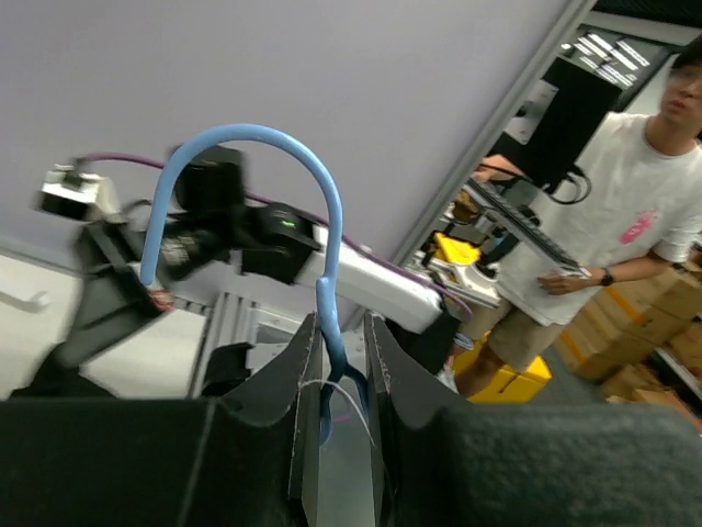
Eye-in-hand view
Q1. The surface at (x=602, y=270) vs the surface at (x=461, y=248), which is nearer the lens?
A1. the surface at (x=602, y=270)

Q2. Farther one, the surface at (x=616, y=53) or the surface at (x=281, y=332)?
A2. the surface at (x=616, y=53)

Q3. How far does the camera sit from the surface at (x=553, y=314)? (Unit: centimetres)
A3. ~143 centimeters

Q4. Report the depth value at the surface at (x=449, y=200). (Unit: centimetres)
A4. ~79 centimeters

